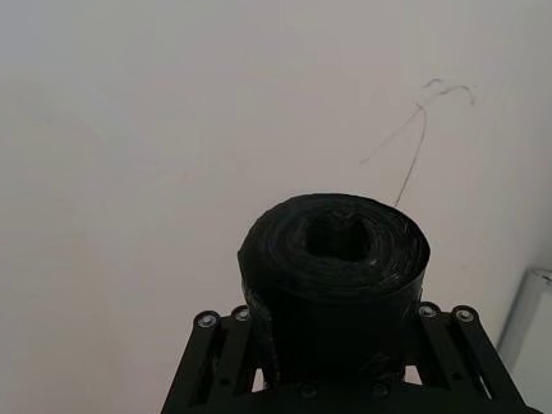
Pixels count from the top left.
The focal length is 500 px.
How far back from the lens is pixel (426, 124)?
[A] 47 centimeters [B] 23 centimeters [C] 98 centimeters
A
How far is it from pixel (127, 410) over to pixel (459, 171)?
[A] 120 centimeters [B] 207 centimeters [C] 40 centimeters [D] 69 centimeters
C
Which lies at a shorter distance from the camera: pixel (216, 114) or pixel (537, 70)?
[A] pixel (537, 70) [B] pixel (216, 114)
B
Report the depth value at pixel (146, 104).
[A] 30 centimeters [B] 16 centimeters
A
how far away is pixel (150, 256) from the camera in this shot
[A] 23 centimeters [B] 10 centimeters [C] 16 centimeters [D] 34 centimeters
D
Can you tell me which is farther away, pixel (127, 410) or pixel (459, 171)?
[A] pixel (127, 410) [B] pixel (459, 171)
B
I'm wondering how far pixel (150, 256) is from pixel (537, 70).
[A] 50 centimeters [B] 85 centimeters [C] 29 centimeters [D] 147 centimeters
A
